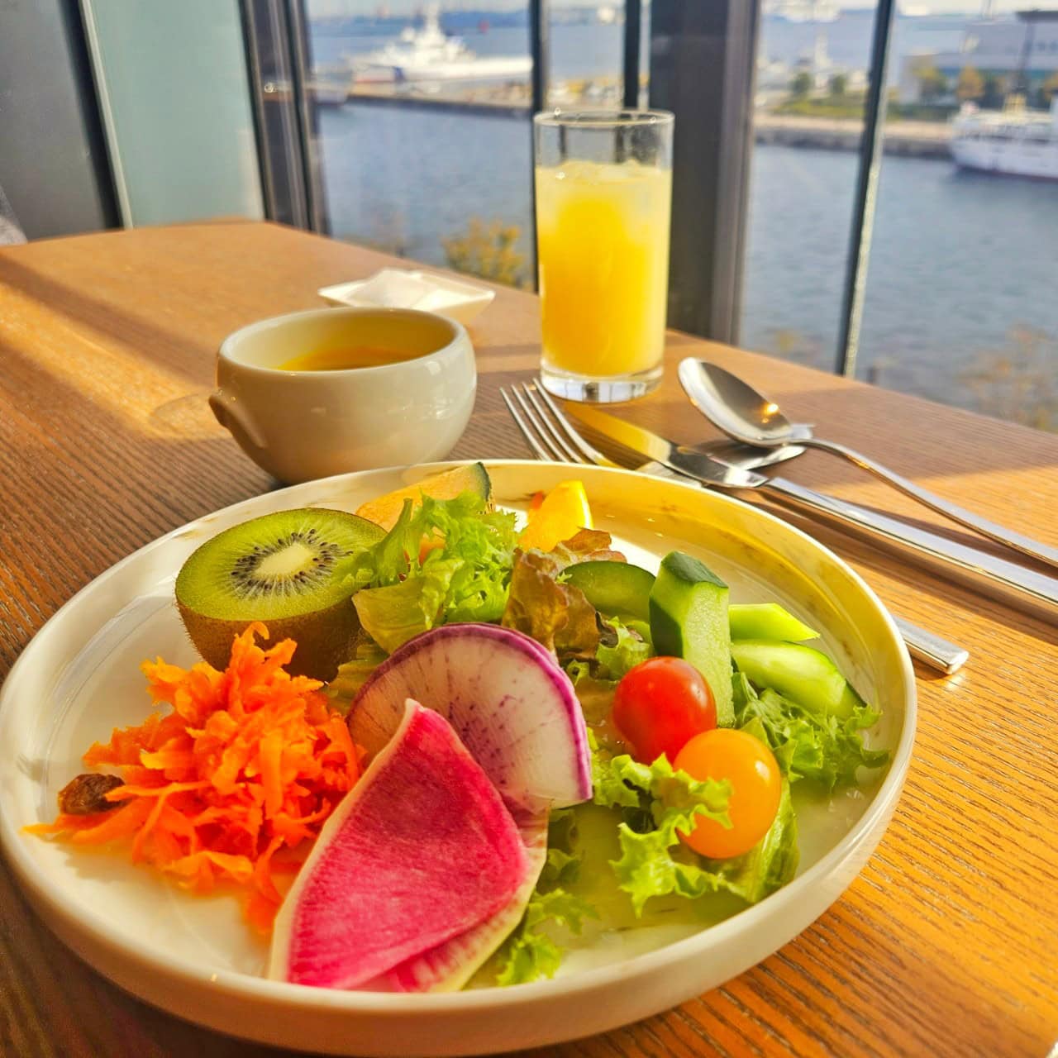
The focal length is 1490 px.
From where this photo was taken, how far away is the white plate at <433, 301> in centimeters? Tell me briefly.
Maybe 69.2cm.

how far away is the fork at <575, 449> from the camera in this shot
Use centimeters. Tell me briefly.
About 52.2cm.

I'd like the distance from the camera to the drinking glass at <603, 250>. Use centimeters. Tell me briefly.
Looks like 59.3cm.

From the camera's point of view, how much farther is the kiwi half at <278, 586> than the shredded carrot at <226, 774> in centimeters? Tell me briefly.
By about 5.3cm.

